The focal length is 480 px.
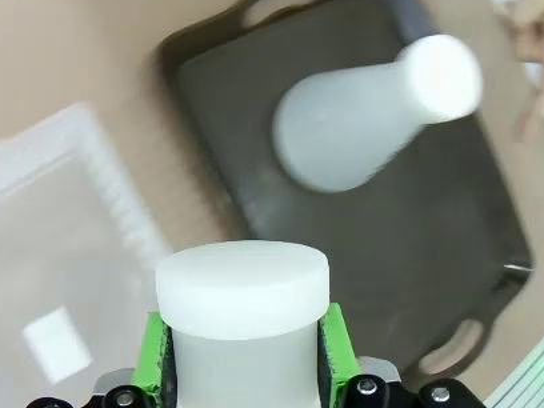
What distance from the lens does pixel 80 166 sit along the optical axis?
35.6 centimetres

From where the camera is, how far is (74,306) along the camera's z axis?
1.134 ft

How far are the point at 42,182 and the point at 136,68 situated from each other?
122mm

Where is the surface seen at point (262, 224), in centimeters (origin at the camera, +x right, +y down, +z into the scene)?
(-0.8, 1.7, 40.5)

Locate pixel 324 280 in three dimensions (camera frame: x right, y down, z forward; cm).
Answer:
(1.5, 2.2, 13.9)

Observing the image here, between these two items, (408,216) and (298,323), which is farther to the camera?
(408,216)

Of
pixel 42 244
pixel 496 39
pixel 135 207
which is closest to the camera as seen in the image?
pixel 135 207

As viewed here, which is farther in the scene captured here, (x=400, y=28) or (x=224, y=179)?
(x=400, y=28)

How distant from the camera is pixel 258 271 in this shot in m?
0.135

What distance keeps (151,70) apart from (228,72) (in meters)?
0.066

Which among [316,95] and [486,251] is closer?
[316,95]

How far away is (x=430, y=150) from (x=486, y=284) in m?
0.163

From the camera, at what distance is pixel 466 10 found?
52.8cm

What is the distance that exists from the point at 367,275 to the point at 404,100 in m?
0.207

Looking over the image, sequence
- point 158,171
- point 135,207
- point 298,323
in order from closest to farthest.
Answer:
point 298,323
point 135,207
point 158,171

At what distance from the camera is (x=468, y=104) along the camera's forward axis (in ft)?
0.909

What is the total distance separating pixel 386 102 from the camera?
292 millimetres

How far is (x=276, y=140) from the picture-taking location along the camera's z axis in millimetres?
415

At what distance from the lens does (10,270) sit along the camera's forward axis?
32.9 centimetres

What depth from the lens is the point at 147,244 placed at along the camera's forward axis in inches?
12.25

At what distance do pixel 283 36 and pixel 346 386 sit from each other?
1.222 feet

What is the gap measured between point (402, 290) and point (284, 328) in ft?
1.155

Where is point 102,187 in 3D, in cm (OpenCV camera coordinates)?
(-12.9, -1.3, 35.3)
